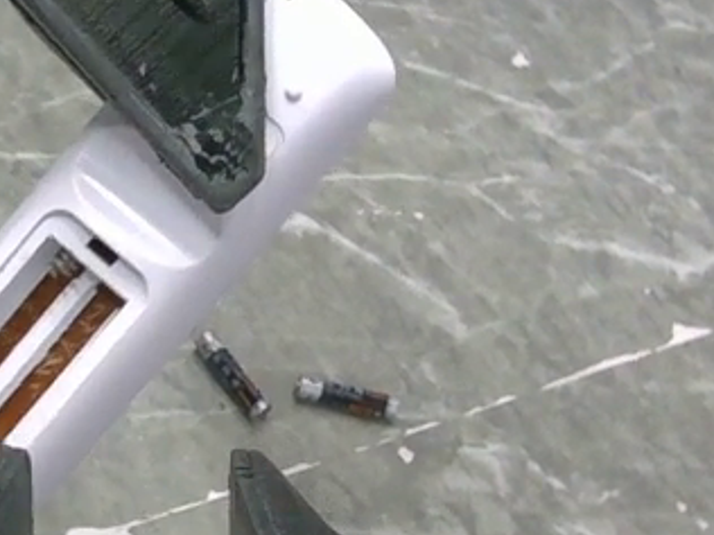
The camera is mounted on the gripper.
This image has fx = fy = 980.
Q: Say the depth of the surface at column 473, row 332.
(a) 46 centimeters
(b) 81 centimeters
A: a
Q: what is distance of the surface at column 331, row 457 to the camera
(a) 40 centimeters
(b) 9 centimeters
(c) 19 centimeters
A: a
Q: Camera distance of the surface at column 486, row 378?
(a) 21 centimeters
(b) 45 centimeters
(c) 10 centimeters
(d) 96 centimeters
A: b
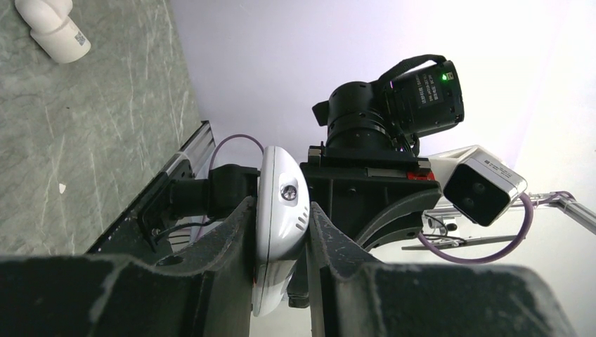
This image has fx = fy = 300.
Q: Say the depth of the surface at column 169, row 90.
(a) 95 centimeters
(b) 56 centimeters
A: b
Q: what is distance of the surface at column 277, row 102 to the camera
(a) 72 centimeters
(b) 40 centimeters
(c) 130 centimeters
A: a
Q: Camera distance of the surface at column 140, row 230?
(a) 13 centimeters
(b) 23 centimeters
(c) 77 centimeters
(d) 42 centimeters
A: d
